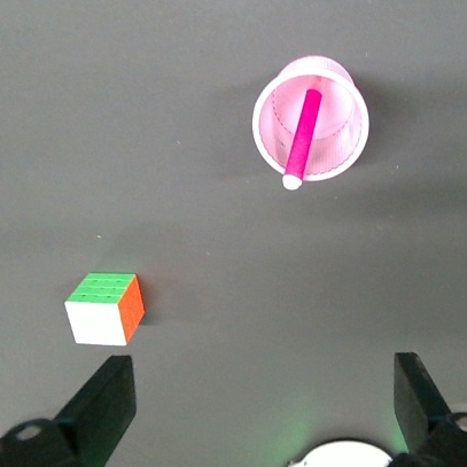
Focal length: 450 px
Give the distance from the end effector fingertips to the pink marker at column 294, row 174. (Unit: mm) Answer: 180 millimeters.
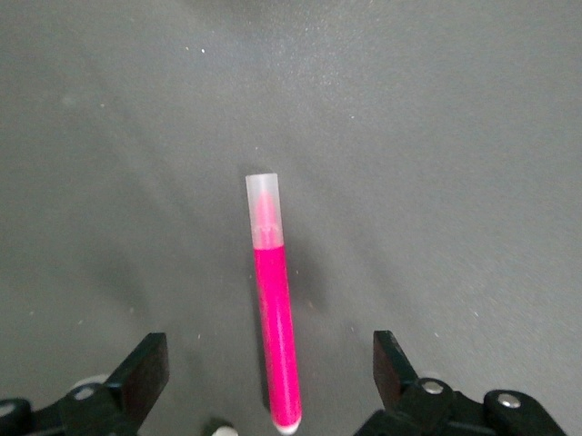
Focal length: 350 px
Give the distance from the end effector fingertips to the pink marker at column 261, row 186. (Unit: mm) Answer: 79 millimeters.
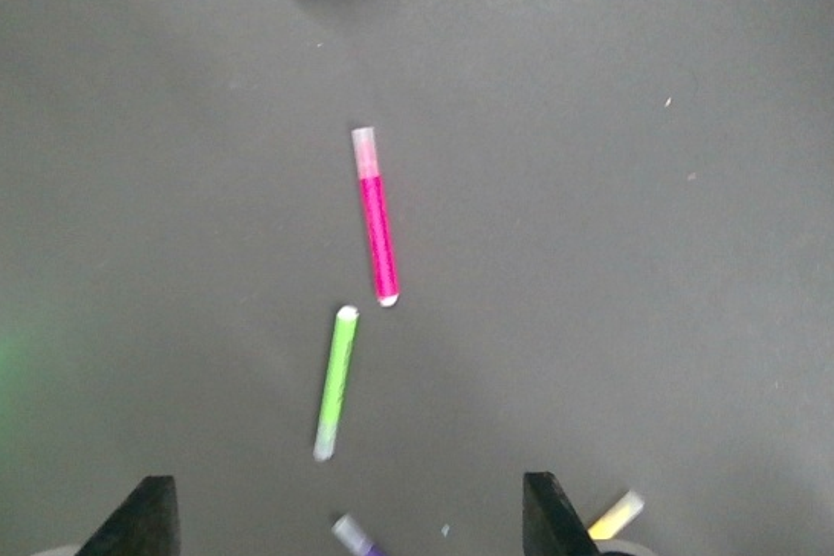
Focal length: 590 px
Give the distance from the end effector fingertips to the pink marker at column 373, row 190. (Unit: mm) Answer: 304 millimeters.
